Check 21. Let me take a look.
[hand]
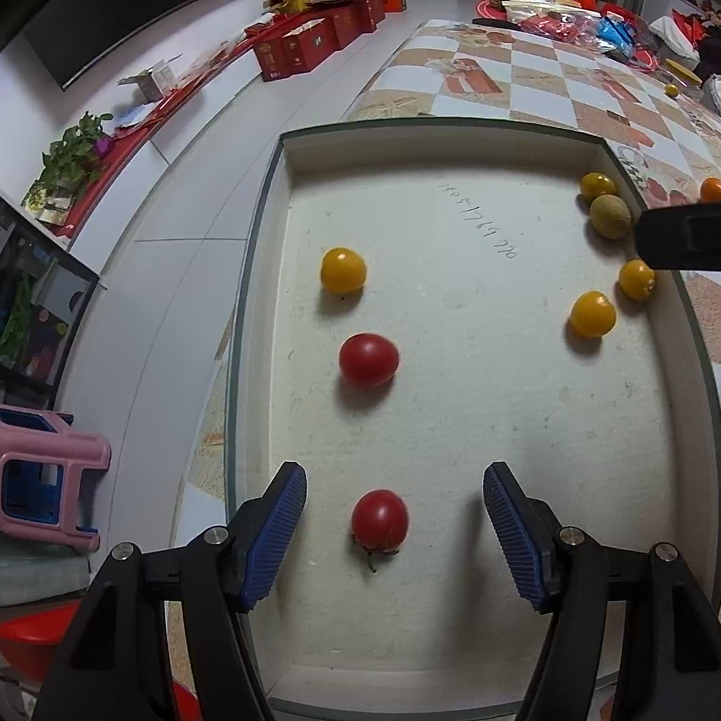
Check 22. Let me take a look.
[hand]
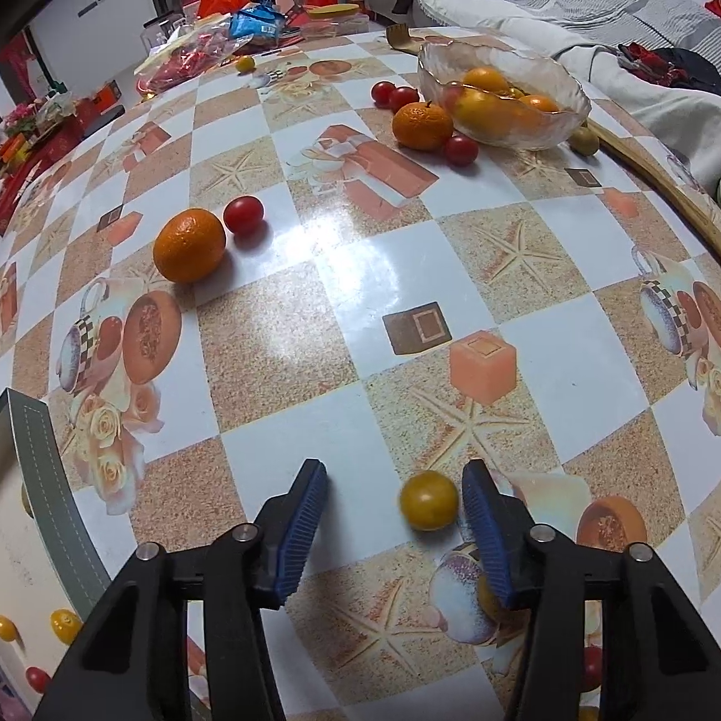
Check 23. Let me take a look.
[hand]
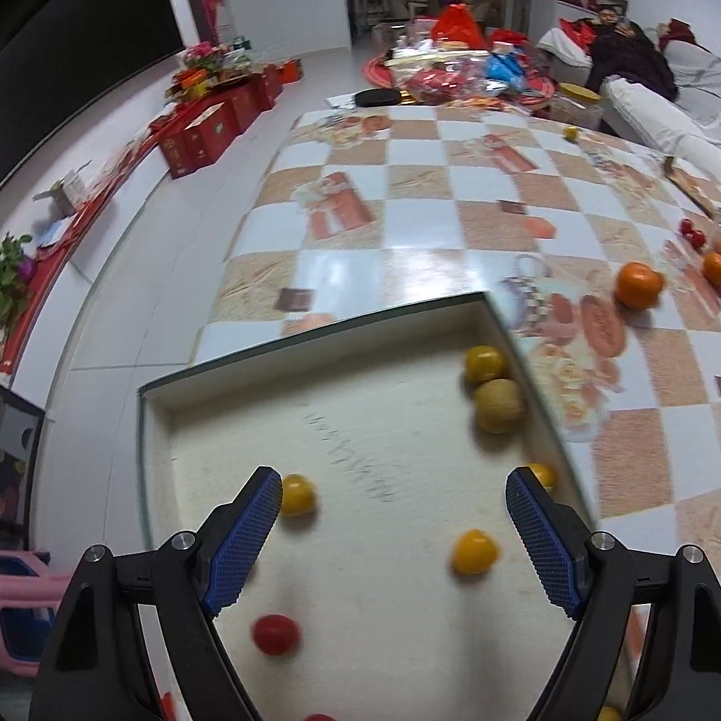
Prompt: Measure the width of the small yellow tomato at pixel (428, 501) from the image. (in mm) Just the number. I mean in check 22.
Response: 22

